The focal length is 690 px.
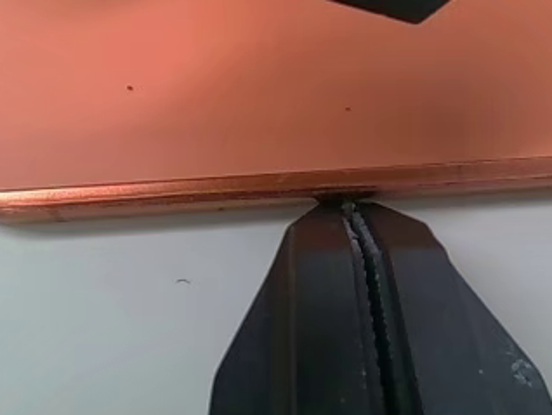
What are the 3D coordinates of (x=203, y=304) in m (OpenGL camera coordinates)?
(-0.011, -0.014, -0.101)

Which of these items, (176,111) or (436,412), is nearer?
(436,412)

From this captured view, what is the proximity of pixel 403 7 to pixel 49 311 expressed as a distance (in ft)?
0.216

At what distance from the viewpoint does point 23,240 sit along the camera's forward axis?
10.1 centimetres

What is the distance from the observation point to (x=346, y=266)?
7.4 centimetres

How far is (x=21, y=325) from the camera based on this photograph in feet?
0.332

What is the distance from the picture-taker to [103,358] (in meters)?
0.101

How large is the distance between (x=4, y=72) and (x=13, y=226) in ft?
0.074

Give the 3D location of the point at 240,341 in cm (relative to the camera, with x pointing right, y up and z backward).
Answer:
(-0.3, -1.3, -6.8)

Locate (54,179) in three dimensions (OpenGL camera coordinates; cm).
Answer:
(-3.0, 0.4, -9.4)

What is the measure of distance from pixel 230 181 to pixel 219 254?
0.014 metres

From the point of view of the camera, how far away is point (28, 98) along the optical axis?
3.64 inches

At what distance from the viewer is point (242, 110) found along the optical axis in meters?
0.093

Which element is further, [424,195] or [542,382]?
[424,195]

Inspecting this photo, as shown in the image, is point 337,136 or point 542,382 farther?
point 337,136

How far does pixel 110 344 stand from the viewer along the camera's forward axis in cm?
10.1

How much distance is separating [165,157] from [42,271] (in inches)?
1.04

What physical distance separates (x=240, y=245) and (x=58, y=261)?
27 mm

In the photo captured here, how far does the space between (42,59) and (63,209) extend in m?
0.021

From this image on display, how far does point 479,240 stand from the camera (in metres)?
0.104

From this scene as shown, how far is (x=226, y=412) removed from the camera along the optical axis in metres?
0.062
